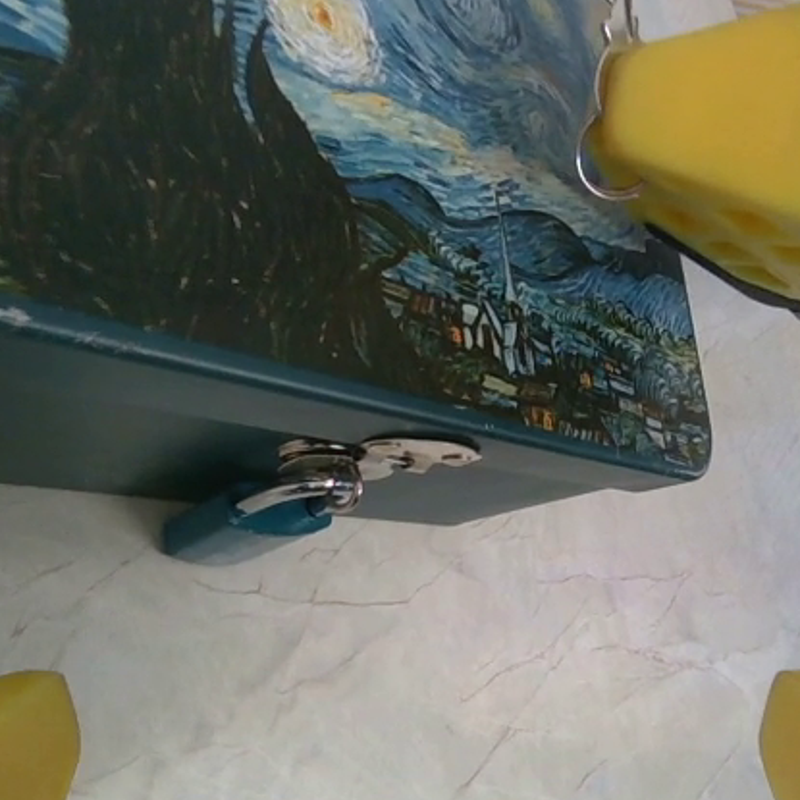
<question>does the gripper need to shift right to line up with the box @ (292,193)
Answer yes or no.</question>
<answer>No</answer>
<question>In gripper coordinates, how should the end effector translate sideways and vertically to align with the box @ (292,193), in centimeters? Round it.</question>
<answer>Move the gripper 2 cm left and 6 cm up.</answer>
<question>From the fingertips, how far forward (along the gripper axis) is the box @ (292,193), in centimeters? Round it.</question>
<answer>3 cm more.</answer>
